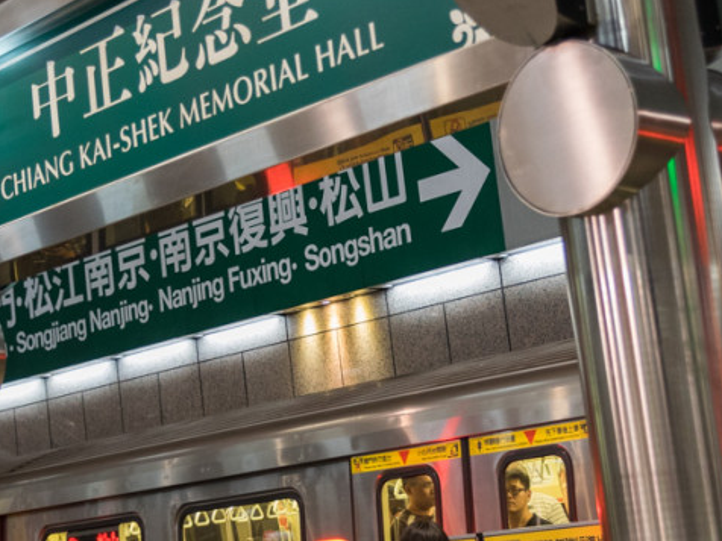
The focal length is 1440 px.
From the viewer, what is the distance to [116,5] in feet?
9.61

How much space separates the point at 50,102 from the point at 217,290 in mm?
8381

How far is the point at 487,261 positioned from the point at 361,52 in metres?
8.77

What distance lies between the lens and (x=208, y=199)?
8.79ft

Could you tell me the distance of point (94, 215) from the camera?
2845 mm

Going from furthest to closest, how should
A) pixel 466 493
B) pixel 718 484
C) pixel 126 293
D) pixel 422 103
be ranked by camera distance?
pixel 126 293 → pixel 466 493 → pixel 422 103 → pixel 718 484

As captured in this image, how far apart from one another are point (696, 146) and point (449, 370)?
7.18 meters

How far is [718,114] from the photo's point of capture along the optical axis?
1.73m

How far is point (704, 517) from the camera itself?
1.59 m

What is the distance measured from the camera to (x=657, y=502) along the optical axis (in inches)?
63.1

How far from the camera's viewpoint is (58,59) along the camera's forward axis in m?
3.06

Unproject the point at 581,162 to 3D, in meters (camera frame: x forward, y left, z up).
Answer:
(1.59, -0.25, 0.12)

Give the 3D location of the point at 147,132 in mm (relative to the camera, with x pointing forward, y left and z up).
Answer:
(2798, 405, 264)

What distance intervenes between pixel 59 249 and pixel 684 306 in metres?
1.75

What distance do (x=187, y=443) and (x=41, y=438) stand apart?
20.5 feet

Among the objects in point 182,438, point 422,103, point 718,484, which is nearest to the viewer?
point 718,484

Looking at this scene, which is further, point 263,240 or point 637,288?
point 263,240

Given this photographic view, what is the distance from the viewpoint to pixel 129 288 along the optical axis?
40.0ft

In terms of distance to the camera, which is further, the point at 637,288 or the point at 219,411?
the point at 219,411

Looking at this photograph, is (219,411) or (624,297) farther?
(219,411)

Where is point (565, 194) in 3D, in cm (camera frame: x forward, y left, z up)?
(161, -23, 9)

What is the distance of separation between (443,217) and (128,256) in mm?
3504

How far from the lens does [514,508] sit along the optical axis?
731cm
